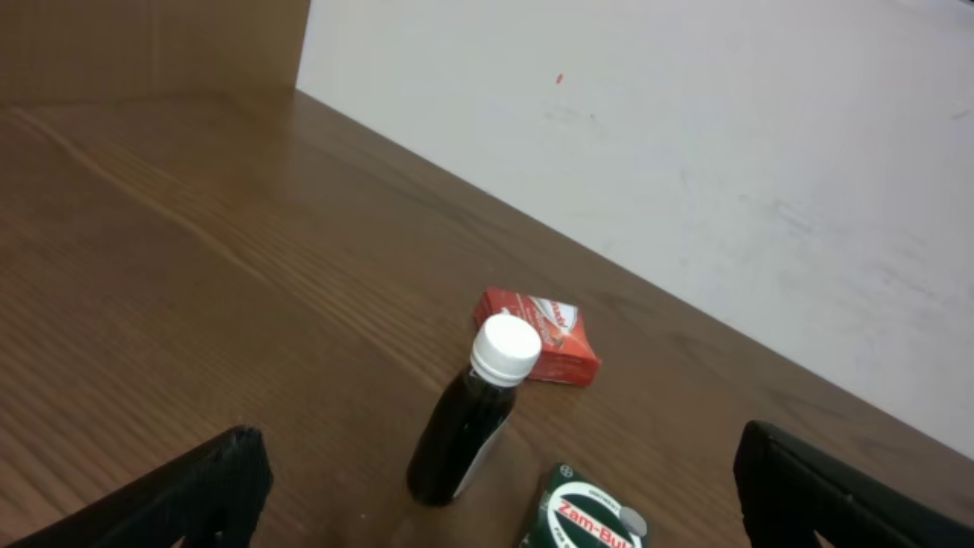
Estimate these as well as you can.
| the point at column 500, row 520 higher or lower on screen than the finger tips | lower |
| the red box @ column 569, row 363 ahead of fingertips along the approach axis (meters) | 0.24 |
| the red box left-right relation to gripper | right |
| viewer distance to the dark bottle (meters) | 0.23 |
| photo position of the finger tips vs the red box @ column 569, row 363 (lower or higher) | lower |
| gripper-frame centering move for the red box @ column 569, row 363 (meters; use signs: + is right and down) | [0.06, 0.15] |
